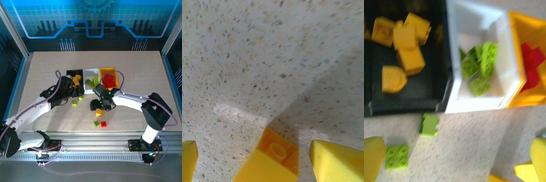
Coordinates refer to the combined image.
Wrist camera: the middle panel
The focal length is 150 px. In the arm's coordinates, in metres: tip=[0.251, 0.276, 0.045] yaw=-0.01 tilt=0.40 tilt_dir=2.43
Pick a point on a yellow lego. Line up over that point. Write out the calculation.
Yellow lego: pixel (271, 161)
Going straight down, the gripper lands at: (257, 140)
Offset right in the image ≈ 0.011 m
Offset up in the image ≈ -0.009 m
Image right, in the arm's axes = (cos(yaw), sin(yaw)) = (cos(-0.01), sin(-0.01)) = (1.000, -0.010)
Image up, in the arm's axes = (-sin(yaw), cos(yaw)) = (0.010, 1.000)
Move = offset right × image right + offset up × image up = 0.011 × (1.000, -0.010) + (-0.009) × (0.010, 1.000) = (0.011, -0.009) m
Goal = tip + move = (0.251, 0.276) + (0.011, -0.009) = (0.262, 0.267) m
Distance to move = √(0.011² + (-0.009)²) = 0.014 m
Lined up before the move (within 0.02 m)? 0.014 < 0.02, so yes
